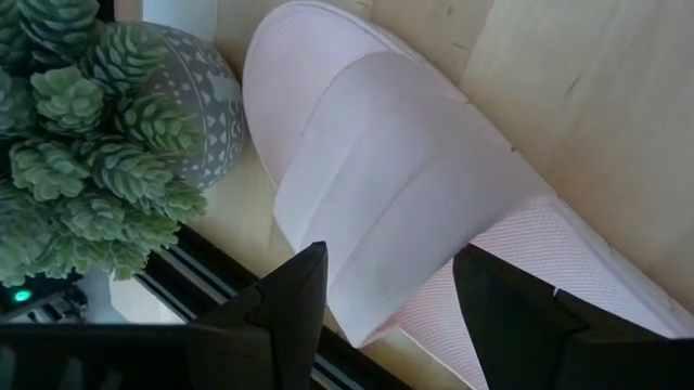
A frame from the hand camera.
If the plant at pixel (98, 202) were stacked directly on top of the pale pink slide, which way would the plant have to shift sideways in the image: right or left?
A. left B. right
Answer: B.
If this photo were mirrored left-to-right, would the pale pink slide then appear to the left of the plant?
A. no B. yes
Answer: B.
